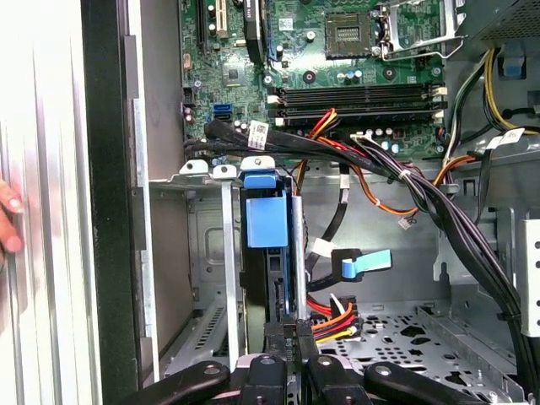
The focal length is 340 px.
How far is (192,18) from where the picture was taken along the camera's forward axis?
12.33 inches

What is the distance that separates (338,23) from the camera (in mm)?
310

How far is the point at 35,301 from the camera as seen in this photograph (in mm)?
344

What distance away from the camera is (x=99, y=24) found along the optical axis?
0.526 ft

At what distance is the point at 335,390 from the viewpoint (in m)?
0.09

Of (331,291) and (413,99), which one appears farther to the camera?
(331,291)

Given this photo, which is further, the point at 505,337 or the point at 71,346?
the point at 71,346

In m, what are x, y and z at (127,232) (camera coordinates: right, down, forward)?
(-0.068, 0.013, 0.162)

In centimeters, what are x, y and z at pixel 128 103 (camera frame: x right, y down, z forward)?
(-6.9, -5.1, 16.5)

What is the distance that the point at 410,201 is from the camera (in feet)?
1.06

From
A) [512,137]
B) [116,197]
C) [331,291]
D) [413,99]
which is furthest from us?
[331,291]

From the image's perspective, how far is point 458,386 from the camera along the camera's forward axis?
0.20 m

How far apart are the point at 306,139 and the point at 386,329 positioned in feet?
0.59

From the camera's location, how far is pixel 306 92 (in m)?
0.31

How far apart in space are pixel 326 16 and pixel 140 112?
227 mm

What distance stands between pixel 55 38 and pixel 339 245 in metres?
0.35

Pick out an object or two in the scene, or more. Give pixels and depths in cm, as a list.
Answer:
- disk (265,220): 17.6 cm

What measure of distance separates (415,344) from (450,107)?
0.22 meters
